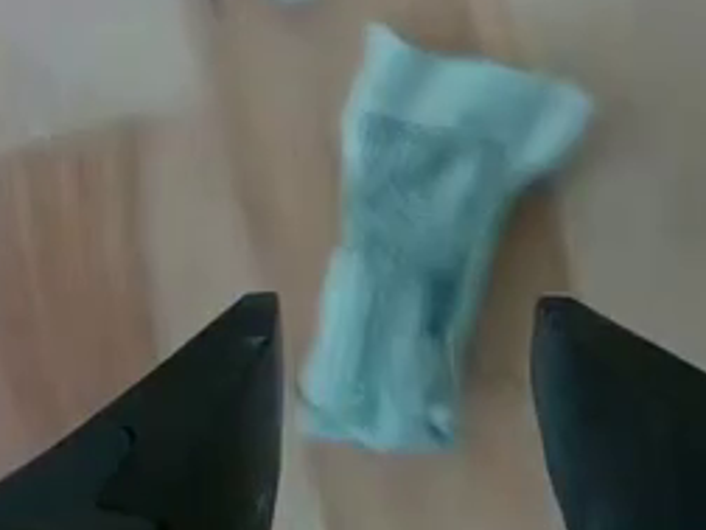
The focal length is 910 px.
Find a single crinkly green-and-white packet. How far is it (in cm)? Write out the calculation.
Position in the image: (421, 236)
Edge pixels: (370, 447), (483, 60)
Size in pixels = √((483 − 370)² + (447 − 60)²) = 403 px
Actual size ≈ 5.5 cm
Depth = focal length × actual size / size in pixels = 910 × 5.5 / 403 = 12.4 cm
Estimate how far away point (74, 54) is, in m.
0.131
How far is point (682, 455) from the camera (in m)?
0.070
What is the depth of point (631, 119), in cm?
11.9
